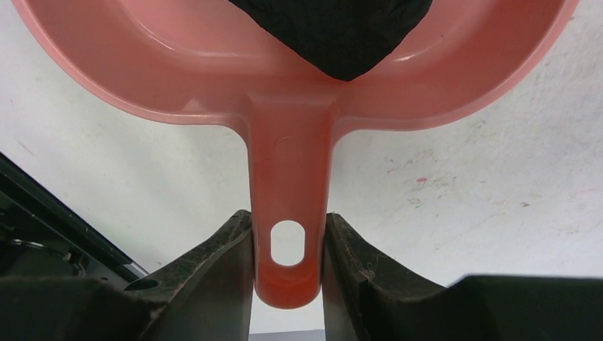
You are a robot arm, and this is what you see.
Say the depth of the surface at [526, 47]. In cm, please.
From where the picture was taken, the surface at [526, 47] is about 10 cm away.
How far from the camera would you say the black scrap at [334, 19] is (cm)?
Relative to the camera, the black scrap at [334, 19] sits at a depth of 10 cm.
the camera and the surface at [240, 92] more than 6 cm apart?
Yes
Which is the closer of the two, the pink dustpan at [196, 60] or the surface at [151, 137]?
Of the pink dustpan at [196, 60] and the surface at [151, 137], nearest the camera position is the pink dustpan at [196, 60].
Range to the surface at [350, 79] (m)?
Relative to the camera, the surface at [350, 79] sits at a depth of 0.12 m.
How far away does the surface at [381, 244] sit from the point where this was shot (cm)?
Seen from the camera, the surface at [381, 244] lies at a depth of 26 cm.
